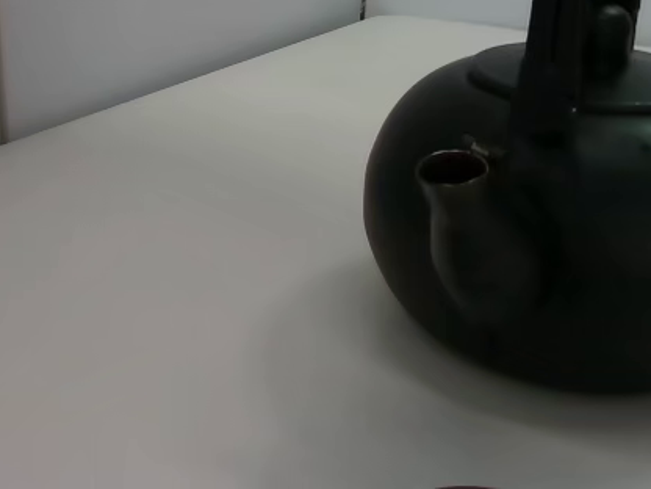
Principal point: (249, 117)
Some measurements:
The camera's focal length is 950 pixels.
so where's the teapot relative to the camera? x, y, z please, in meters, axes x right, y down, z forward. (0.083, 0.017, 0.251)
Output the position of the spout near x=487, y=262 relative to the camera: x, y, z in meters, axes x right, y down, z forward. (0.059, 0.036, 0.238)
